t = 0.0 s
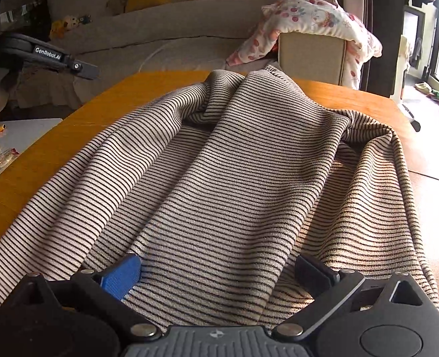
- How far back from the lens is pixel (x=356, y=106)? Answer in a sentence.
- Its depth is about 0.366 meters.
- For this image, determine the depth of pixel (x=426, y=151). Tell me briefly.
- Looks like 0.263 meters.
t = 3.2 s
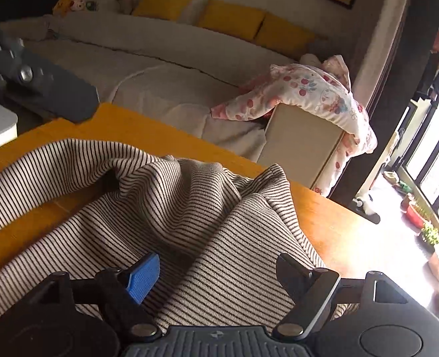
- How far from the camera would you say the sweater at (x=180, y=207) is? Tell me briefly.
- About 0.211 meters.
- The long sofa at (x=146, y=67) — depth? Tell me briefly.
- Roughly 1.086 meters.
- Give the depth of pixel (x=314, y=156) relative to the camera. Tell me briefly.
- Looks like 0.794 meters.
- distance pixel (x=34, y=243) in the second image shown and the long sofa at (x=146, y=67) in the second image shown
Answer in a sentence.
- It comes to 1.122 meters.
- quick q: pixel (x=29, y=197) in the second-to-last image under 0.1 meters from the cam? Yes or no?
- No.
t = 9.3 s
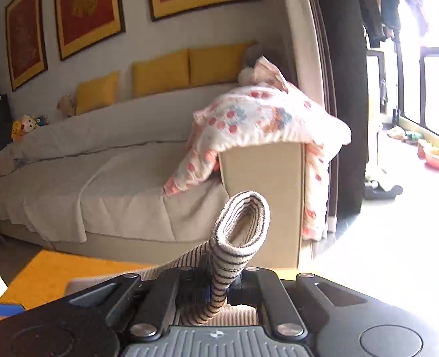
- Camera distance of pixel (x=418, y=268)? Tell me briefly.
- 0.840 meters or so.
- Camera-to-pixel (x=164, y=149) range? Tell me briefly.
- Approximately 1.189 meters.
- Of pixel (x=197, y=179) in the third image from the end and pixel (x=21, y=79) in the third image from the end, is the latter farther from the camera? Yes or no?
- Yes.
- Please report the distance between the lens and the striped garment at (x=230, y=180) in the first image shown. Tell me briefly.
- 0.203 meters or so.
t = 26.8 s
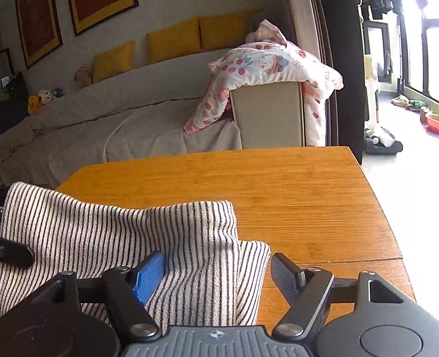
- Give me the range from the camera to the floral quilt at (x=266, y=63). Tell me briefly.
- 0.712 meters from the camera.
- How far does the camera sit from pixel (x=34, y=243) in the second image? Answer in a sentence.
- The depth is 0.154 meters.
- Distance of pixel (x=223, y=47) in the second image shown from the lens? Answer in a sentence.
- Pixel (x=223, y=47) in the second image shown sits about 1.371 meters away.
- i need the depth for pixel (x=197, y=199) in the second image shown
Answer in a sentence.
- It's roughly 0.215 meters from the lens.
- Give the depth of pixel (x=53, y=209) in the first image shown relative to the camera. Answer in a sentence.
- I'd estimate 0.164 meters.
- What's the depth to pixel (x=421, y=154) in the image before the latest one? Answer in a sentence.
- Pixel (x=421, y=154) in the image before the latest one sits about 1.939 meters away.
